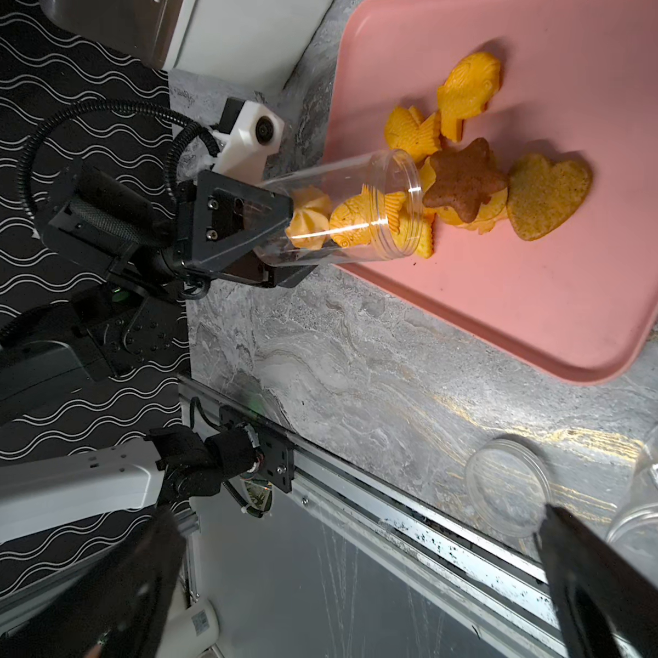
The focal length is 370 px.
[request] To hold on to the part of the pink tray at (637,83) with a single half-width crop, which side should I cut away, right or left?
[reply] left
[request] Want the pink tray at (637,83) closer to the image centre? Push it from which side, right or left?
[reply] right
